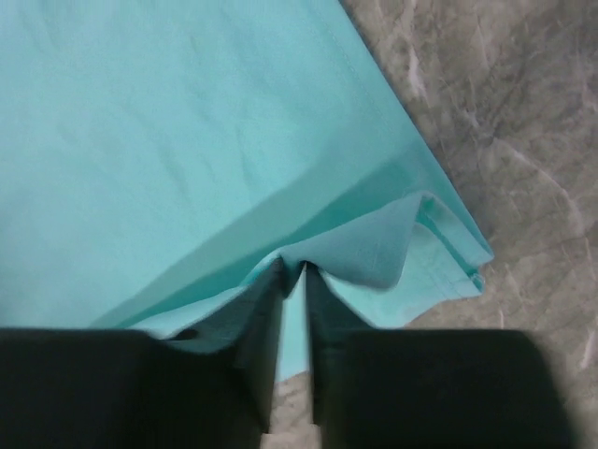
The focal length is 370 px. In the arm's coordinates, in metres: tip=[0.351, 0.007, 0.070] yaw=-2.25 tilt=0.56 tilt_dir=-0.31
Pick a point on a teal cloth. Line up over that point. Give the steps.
Teal cloth: at (190, 140)
Where the gripper would land: (294, 265)
Offset right in the picture ≈ -0.074 m
Offset up in the picture ≈ 0.042 m
Picture right, in the arm's axes = (cos(yaw), sin(yaw)) = (cos(-2.25), sin(-2.25)) = (-0.628, -0.778)
Picture up, in the arm's axes = (-sin(yaw), cos(yaw)) = (0.778, -0.628)
Move = offset right × picture right + offset up × picture up = -0.074 × (-0.628, -0.778) + 0.042 × (0.778, -0.628) = (0.079, 0.031) m
New position = tip + move = (0.351, 0.007) + (0.079, 0.031) = (0.430, 0.038) m
Distance to move = √(0.079² + 0.031²) = 0.085 m
Lined up before the move (within 0.02 m)? 0.085 ≥ 0.02, so no
